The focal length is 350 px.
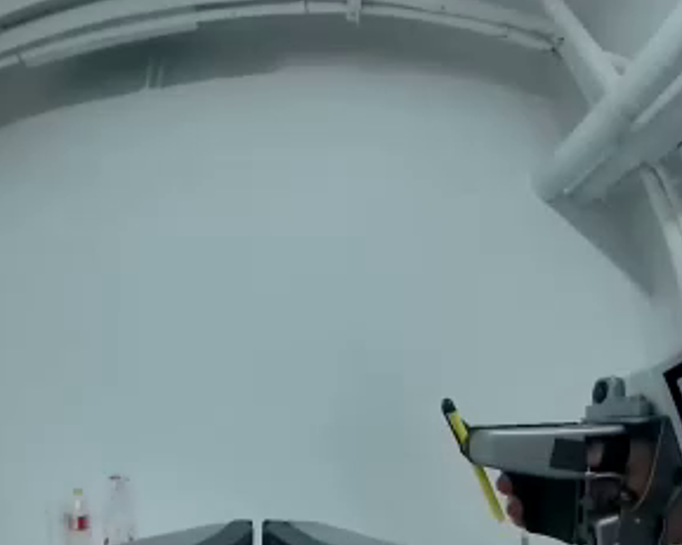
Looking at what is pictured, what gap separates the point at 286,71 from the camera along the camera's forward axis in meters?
1.628

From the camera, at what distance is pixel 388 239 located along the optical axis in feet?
4.293

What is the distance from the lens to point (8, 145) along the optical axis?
4.185 feet

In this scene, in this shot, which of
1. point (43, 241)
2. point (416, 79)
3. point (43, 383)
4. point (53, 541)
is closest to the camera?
point (53, 541)

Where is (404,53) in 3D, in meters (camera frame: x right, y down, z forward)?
(0.362, -1.141, 1.818)

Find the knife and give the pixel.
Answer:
(458,428)

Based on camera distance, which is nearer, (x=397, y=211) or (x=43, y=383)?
(x=43, y=383)

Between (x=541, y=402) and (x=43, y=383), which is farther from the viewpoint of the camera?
(x=541, y=402)

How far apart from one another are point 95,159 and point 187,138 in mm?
409

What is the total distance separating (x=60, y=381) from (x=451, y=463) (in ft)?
4.321

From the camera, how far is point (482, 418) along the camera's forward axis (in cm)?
109.9

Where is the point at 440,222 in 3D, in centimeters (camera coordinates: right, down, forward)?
(37.1, -18.9, 138.0)

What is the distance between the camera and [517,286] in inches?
52.28

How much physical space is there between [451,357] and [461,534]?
0.569m

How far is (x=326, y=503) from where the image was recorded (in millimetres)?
906

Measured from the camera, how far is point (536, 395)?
116.8 centimetres

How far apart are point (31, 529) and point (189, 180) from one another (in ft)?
4.567

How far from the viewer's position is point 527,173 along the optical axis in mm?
1590
